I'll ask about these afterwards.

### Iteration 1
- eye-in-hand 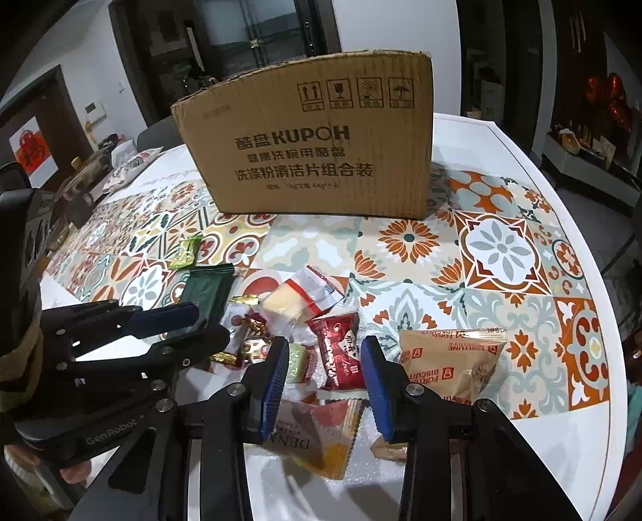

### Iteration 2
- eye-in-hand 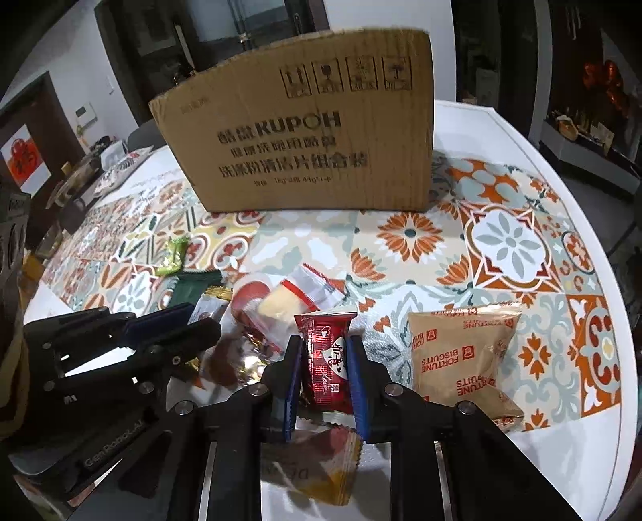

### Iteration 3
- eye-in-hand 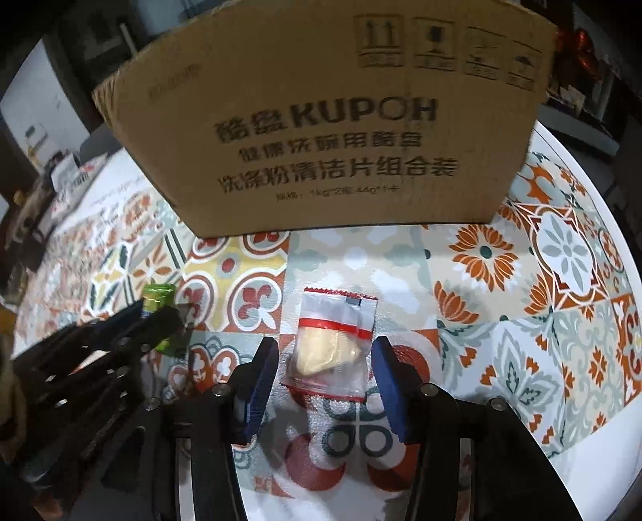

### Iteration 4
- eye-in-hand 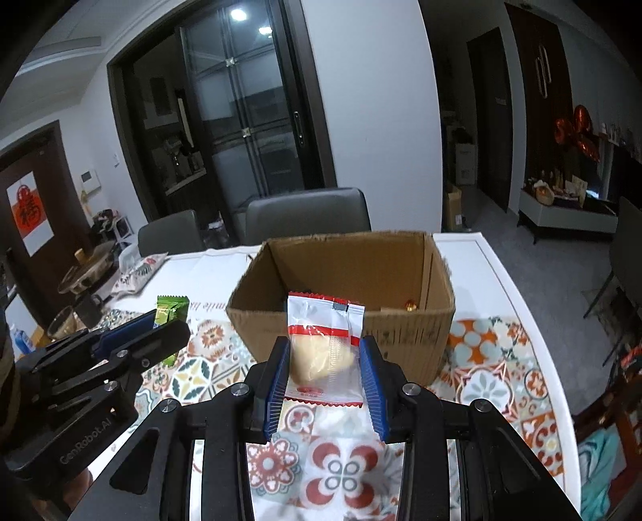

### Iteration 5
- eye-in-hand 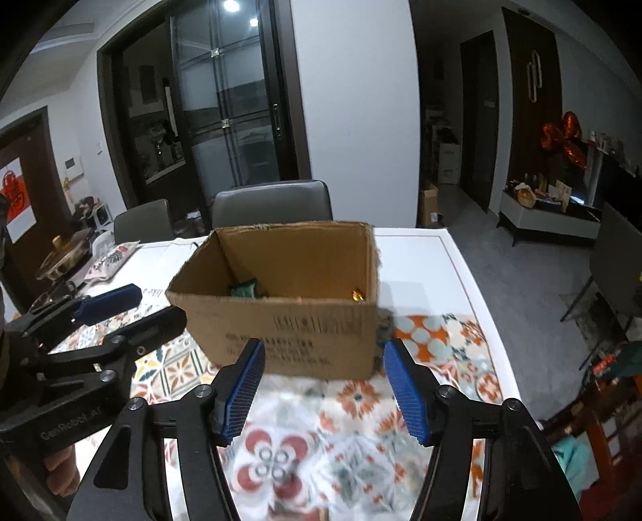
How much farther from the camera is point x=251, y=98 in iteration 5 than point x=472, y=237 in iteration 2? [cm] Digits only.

92.2

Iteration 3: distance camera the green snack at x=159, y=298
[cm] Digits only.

13.7

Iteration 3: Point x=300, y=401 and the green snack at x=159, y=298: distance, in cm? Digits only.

11.1

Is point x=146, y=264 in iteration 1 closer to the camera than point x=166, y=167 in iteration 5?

Yes

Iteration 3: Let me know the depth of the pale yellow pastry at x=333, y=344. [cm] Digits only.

12.7

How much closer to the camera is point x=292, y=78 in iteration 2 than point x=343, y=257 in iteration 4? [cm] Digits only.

22.8

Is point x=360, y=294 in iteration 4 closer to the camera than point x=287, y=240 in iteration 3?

No

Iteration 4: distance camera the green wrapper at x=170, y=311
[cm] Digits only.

13.1

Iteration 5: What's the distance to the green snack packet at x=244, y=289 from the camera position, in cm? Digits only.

37.3

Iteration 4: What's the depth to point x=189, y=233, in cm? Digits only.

83.3

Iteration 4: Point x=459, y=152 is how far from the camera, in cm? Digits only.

262.1

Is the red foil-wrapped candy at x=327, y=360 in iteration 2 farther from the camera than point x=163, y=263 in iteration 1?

No

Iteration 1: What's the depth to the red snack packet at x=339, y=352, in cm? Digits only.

13.7

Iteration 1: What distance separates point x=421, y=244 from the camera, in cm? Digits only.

20.0

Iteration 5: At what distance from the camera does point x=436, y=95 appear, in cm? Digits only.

276.4

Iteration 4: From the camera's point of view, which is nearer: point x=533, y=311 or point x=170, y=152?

point x=533, y=311

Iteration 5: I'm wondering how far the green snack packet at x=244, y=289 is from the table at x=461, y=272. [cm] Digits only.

40.5

